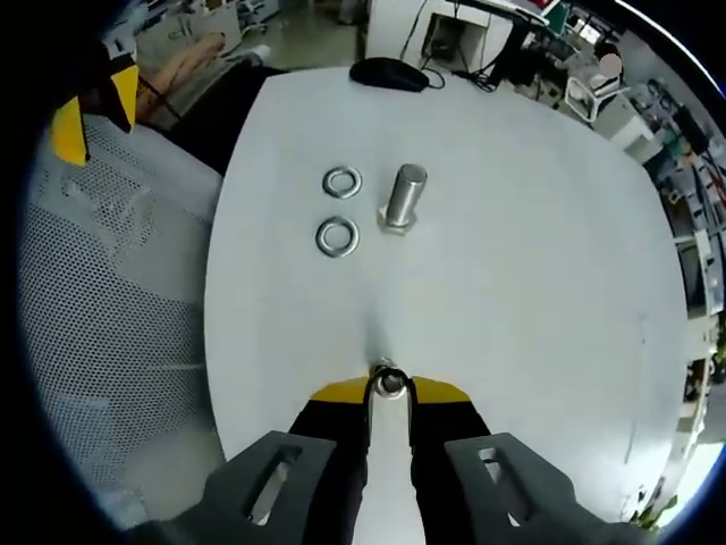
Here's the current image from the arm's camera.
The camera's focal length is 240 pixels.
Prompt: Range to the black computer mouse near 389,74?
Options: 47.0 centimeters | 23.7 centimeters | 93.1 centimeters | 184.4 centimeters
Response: 23.7 centimeters

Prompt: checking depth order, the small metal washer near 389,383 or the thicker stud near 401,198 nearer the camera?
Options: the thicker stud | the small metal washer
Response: the small metal washer

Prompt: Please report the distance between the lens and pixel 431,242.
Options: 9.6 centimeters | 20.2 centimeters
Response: 20.2 centimeters

